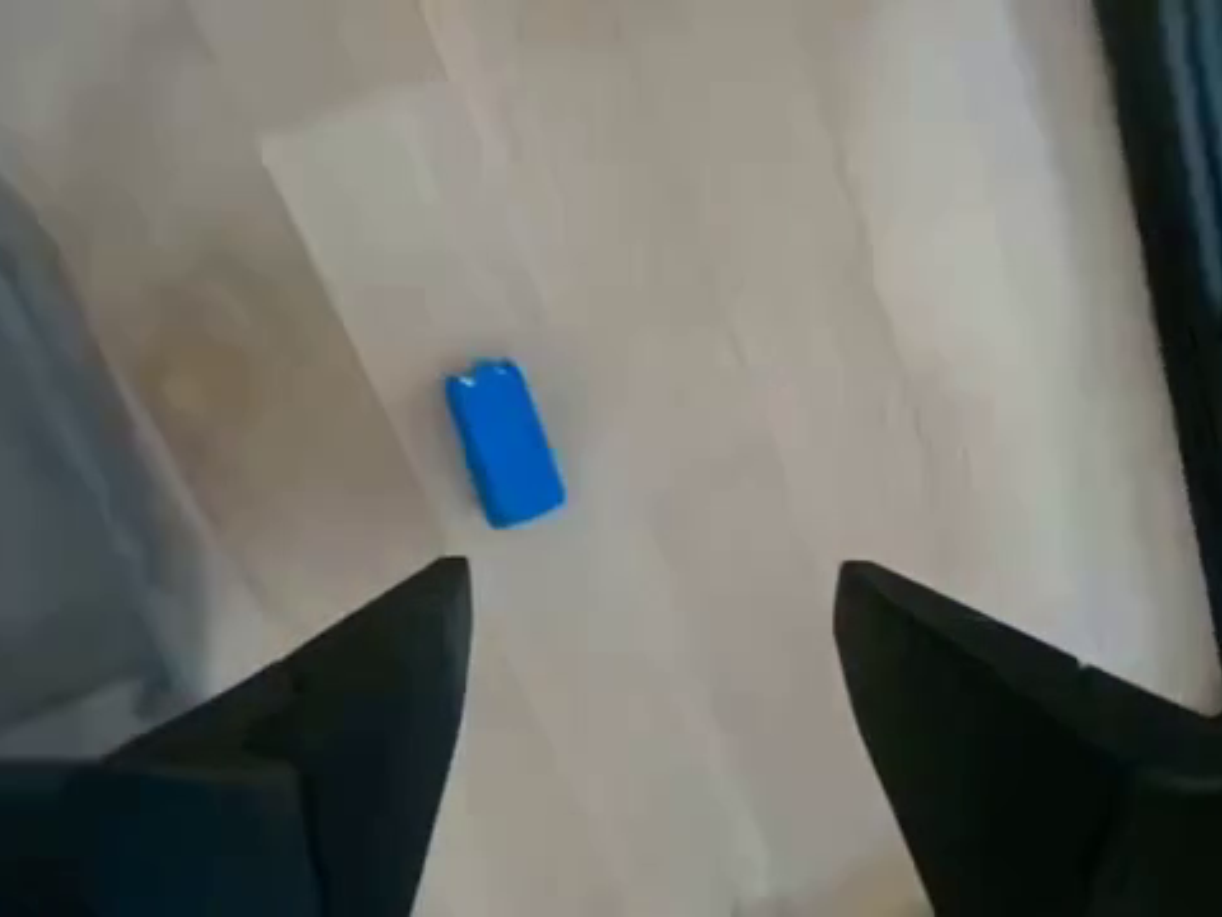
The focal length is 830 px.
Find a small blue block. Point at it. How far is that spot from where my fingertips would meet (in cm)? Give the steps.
Where the fingertips would meet: pixel (664, 596), depth ≈ 10.9 cm
Small blue block: pixel (502, 444), depth ≈ 19.6 cm
Forward = object depth - fingertip depth = 19.6 - 10.9 = 8.7 cm
Right of the fingertips ≈ -3.0 cm
Down from the fingertips ≈ -2.1 cm
Total distance = √(forward² + right² + down²) = √(8.7² + (-3.0)² + (-2.1)²) = 9.4 cm
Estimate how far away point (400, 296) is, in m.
0.199
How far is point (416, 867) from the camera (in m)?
0.083
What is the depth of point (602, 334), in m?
0.216
